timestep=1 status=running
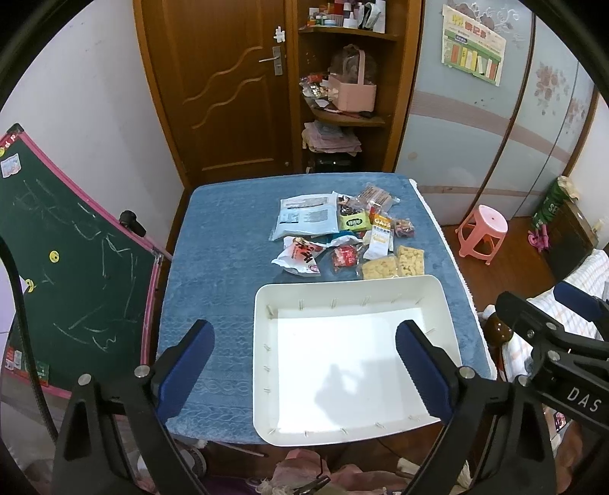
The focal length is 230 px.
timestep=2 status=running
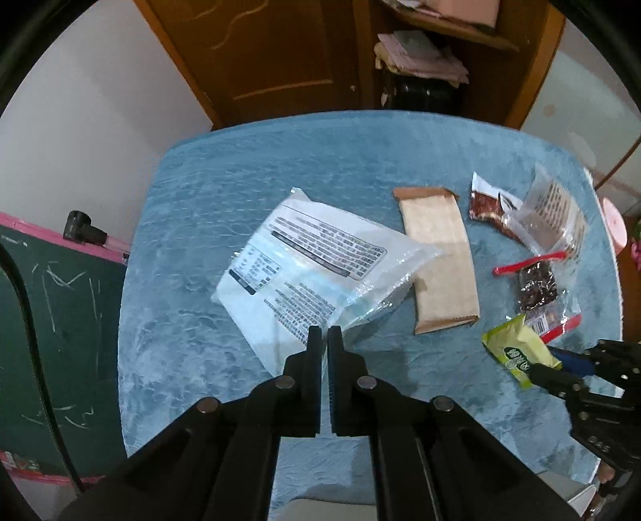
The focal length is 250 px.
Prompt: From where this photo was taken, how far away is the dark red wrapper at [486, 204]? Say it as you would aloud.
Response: Eighteen centimetres.

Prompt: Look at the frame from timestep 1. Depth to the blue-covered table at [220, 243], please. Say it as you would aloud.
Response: Fifty-two centimetres.

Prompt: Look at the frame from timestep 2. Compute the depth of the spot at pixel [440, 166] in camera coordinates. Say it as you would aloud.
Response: Twenty-one centimetres.

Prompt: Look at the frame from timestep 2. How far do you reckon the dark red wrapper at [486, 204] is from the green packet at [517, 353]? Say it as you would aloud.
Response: Thirteen centimetres.

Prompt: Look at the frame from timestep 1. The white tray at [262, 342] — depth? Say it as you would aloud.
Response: Thirty-five centimetres.

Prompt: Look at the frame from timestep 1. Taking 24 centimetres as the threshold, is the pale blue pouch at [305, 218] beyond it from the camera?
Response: Yes.

